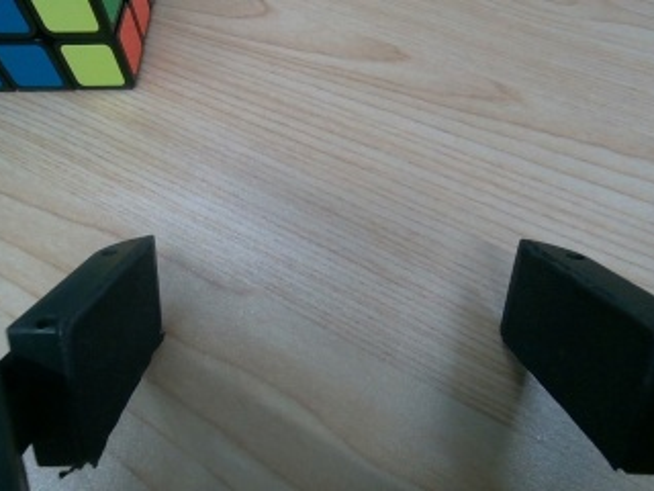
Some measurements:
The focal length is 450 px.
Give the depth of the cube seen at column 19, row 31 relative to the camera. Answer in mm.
Roughly 111 millimetres.
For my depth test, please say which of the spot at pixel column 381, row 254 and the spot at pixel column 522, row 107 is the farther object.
Looks like the spot at pixel column 522, row 107.
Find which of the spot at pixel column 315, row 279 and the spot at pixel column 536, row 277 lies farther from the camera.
It would be the spot at pixel column 315, row 279.
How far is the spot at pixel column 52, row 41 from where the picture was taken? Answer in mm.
114 millimetres, roughly.
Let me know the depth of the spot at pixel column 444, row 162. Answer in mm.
It's 126 millimetres away.
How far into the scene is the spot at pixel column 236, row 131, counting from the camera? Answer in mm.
127 millimetres or so.
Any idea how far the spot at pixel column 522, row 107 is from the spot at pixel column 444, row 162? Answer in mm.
roughly 34 millimetres
